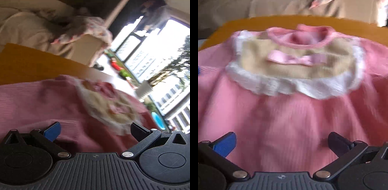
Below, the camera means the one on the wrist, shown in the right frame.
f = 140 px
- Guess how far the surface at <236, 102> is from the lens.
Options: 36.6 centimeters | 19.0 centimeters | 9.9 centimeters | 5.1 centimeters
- 19.0 centimeters
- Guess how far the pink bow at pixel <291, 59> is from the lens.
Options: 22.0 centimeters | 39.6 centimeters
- 22.0 centimeters
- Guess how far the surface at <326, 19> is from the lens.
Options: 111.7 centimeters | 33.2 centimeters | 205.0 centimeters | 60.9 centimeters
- 33.2 centimeters
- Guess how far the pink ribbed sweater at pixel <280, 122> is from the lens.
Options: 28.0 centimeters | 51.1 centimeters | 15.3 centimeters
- 15.3 centimeters
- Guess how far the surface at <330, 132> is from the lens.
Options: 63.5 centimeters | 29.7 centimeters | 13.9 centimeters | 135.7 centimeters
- 13.9 centimeters
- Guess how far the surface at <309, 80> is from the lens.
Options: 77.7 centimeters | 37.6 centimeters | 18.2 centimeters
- 18.2 centimeters
